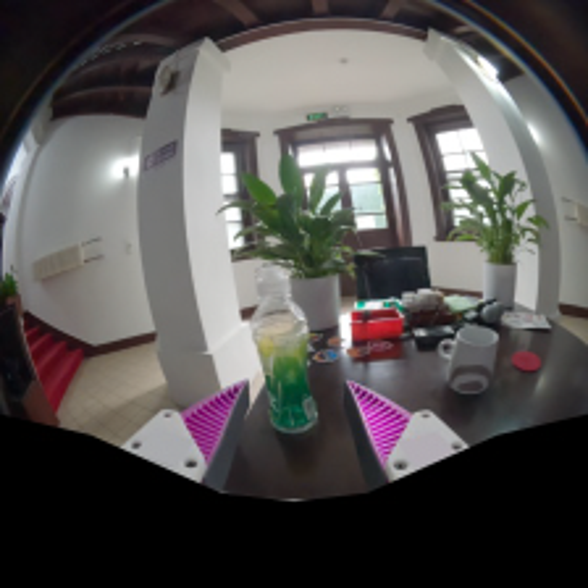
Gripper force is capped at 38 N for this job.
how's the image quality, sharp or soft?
A bit soft and low-res
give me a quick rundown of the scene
A gripper is reaching over a dark table holding a bottle, a mug, potted plants and assorted clutter. Behind it is a white-walled room with dark-framed windows, a glazed door and thick pillars. There are stairs off to the left.
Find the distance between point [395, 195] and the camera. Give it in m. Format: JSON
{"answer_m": 3.67}
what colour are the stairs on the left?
The stairs on the left are red.
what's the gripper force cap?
38 N
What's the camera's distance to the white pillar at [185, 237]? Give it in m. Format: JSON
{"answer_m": 1.22}
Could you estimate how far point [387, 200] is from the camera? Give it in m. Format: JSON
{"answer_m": 3.80}
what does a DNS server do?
It translates domain names into IP addresses.
